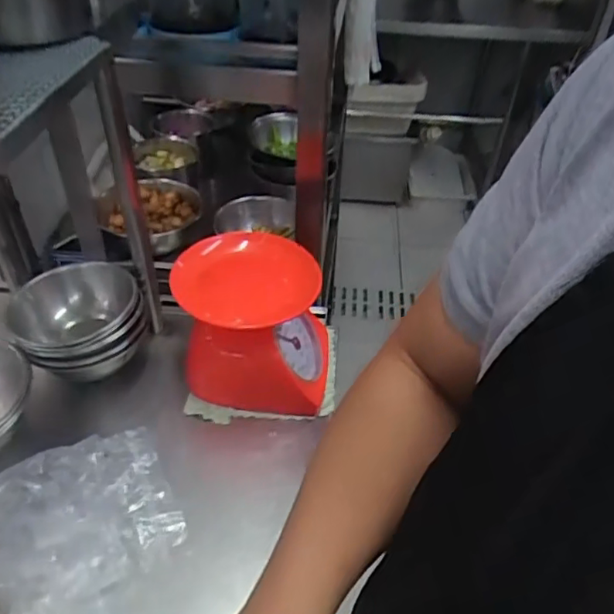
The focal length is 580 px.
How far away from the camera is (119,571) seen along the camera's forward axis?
560 mm

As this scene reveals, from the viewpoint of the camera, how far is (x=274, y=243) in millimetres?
723

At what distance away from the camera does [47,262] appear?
7.159ft

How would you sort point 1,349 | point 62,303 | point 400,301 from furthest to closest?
1. point 400,301
2. point 62,303
3. point 1,349

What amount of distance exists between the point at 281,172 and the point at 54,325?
0.480 meters

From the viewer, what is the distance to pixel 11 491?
1.999 feet

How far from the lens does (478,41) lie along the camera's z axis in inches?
87.87

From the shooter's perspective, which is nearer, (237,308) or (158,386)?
(237,308)

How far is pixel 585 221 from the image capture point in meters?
0.240

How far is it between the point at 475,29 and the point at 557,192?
2134 millimetres

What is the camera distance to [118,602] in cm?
54.3

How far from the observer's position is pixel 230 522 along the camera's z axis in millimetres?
613

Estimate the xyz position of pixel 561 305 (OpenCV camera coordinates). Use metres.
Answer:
(0.106, -0.001, 0.241)

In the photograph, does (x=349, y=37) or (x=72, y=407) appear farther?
(x=349, y=37)

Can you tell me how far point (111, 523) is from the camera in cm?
58.8

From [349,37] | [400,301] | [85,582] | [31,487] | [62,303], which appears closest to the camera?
[85,582]

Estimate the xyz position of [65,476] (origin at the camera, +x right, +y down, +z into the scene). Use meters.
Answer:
(-0.262, 0.184, 0.626)

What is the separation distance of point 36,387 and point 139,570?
0.281 metres

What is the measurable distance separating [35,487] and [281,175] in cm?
65.2

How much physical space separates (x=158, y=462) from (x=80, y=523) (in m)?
0.114

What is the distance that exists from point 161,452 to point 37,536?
5.98 inches

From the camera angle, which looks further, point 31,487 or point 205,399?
point 205,399

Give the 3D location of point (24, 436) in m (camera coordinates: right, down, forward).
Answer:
(-0.362, 0.166, 0.741)
